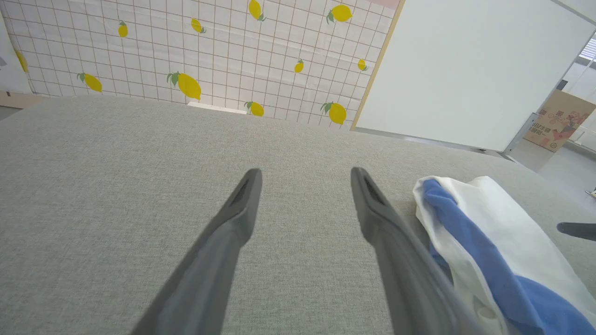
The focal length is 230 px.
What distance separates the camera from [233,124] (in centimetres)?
37.1

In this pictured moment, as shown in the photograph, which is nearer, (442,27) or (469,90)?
(442,27)

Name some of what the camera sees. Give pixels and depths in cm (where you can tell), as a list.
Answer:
- lemon-print grid wall (209, 51): 78.9 cm
- garment (493, 242)
- cardboard box (558, 121)
- white panel (465, 65): 107.0 cm

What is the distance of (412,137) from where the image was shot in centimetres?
127.4

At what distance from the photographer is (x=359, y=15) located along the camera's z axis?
767 mm

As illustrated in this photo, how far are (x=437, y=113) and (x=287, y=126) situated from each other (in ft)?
3.696

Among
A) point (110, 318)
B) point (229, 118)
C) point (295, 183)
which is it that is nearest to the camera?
point (110, 318)

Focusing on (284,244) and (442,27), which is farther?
(442,27)

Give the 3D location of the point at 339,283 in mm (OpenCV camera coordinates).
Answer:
(35, 104, 187)

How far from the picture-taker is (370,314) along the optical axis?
0.568ft

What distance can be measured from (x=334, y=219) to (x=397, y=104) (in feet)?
3.578

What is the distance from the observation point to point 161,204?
0.212 meters

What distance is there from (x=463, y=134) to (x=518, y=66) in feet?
1.358

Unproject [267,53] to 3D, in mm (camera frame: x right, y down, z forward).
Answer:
(-109, -379, 809)

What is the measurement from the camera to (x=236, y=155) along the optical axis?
295mm

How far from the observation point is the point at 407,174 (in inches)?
13.84

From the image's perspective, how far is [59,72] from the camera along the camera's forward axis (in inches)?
30.74

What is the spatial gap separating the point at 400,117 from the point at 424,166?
91.2 cm
